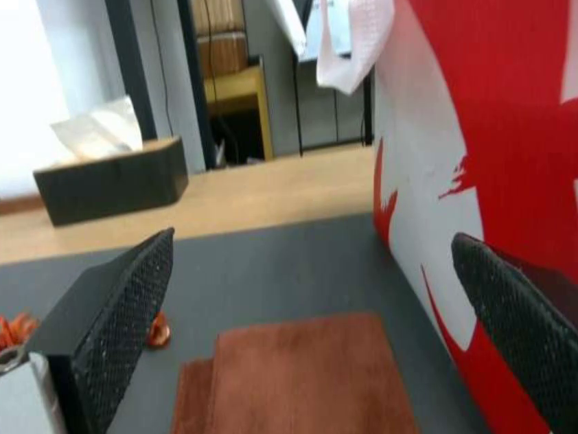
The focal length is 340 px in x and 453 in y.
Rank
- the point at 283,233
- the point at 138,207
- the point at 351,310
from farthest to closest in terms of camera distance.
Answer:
the point at 138,207, the point at 283,233, the point at 351,310

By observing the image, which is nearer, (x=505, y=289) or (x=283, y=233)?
(x=505, y=289)

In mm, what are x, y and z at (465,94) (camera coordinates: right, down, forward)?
(93, -49, 178)

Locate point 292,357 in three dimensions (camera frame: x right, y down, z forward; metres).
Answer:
(0.003, 0.080, 0.250)

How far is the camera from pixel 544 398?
8.3 cm

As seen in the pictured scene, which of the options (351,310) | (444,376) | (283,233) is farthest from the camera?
(283,233)

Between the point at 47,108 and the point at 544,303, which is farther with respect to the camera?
the point at 47,108

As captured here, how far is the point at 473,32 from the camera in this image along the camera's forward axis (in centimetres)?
16.4

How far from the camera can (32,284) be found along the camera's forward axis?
1.437 ft

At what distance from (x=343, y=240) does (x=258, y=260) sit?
110 mm

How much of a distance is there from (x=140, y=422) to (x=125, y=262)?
0.194 m

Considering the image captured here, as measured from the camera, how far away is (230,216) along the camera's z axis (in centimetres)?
53.9

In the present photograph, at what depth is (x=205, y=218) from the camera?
21.42 inches

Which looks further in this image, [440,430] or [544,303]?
[440,430]

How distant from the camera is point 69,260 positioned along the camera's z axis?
0.476 meters

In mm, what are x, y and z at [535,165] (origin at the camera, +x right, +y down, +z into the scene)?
(108, -17, 147)

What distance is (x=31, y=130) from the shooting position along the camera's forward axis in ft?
2.360

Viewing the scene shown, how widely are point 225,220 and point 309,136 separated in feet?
8.795

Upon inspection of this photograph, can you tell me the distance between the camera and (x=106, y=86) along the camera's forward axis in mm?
845

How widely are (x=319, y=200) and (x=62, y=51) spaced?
24.07 inches

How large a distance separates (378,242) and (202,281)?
0.213 m

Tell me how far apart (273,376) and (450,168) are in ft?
0.514

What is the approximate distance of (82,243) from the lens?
1.713 feet
